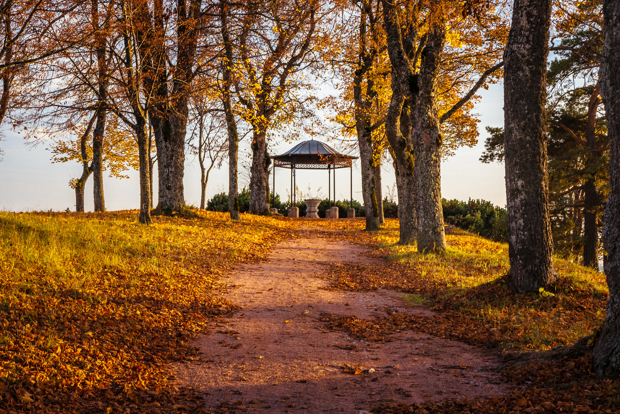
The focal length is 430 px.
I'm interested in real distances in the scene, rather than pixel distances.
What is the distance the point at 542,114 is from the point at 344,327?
4.13m

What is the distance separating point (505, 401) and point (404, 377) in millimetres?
987

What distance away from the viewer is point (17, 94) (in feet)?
48.7

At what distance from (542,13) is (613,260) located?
156 inches

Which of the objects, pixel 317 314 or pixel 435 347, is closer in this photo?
pixel 435 347

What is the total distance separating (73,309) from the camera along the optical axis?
522 centimetres

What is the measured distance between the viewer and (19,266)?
245 inches

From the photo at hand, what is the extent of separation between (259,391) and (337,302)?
3.38 m

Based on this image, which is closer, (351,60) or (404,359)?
(404,359)

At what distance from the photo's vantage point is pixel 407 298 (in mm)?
7378

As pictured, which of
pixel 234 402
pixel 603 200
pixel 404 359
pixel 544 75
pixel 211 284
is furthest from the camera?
pixel 603 200

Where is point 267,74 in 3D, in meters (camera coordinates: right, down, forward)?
(-1.73, -5.36, 17.36)

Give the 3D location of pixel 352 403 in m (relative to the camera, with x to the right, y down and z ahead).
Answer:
(0.36, 1.66, 3.61)

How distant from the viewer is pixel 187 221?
13999 mm

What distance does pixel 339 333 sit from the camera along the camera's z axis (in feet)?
18.4

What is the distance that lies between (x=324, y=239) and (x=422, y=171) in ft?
18.9

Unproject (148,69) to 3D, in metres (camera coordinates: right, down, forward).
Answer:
(-4.87, -4.16, 13.03)

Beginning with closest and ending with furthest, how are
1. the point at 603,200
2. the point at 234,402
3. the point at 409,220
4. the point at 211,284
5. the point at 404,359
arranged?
the point at 234,402 → the point at 404,359 → the point at 211,284 → the point at 409,220 → the point at 603,200

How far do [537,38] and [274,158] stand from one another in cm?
2156

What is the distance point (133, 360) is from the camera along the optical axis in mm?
4469

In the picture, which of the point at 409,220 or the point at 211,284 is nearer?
the point at 211,284

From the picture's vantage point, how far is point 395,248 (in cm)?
1203

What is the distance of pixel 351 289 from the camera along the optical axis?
26.5 ft
